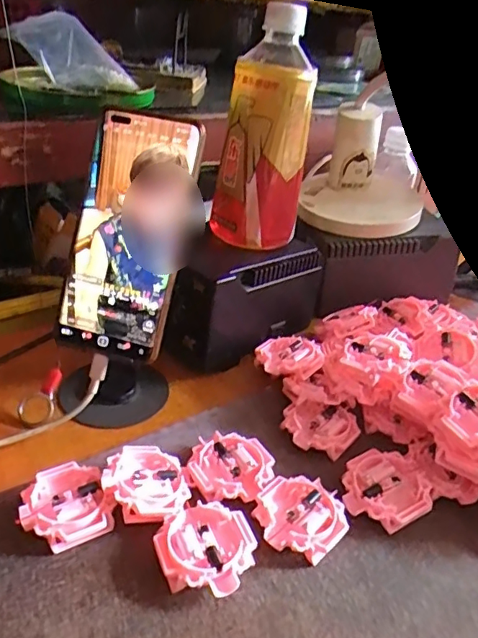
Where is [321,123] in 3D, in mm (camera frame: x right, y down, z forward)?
(91, -215, 599)

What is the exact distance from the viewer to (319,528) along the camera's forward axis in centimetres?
30.9

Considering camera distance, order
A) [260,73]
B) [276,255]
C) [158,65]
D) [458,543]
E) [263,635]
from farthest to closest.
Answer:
[158,65] > [276,255] > [260,73] > [458,543] > [263,635]

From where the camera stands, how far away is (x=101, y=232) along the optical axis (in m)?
0.373

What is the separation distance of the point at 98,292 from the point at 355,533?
9.00 inches

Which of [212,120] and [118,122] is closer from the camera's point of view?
[118,122]

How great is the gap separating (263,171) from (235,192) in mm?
31

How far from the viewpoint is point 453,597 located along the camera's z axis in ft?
0.972

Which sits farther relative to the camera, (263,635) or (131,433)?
(131,433)

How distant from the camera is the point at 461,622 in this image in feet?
0.931

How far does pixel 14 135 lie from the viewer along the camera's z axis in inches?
16.51

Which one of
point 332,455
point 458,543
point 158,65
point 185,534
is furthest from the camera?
point 158,65

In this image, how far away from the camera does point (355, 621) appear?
278mm

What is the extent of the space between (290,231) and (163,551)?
0.294m

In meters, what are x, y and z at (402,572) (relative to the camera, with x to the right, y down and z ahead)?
(0.093, 0.144, 0.306)

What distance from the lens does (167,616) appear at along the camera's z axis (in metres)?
0.270

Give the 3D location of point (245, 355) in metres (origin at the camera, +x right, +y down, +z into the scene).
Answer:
(0.005, 0.032, 0.477)

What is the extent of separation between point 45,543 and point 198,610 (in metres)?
0.090

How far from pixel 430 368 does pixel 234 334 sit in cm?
15.4

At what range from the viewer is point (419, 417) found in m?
0.367

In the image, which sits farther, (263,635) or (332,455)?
(332,455)

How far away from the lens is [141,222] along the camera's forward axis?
363 mm

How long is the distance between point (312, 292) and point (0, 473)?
0.305 metres
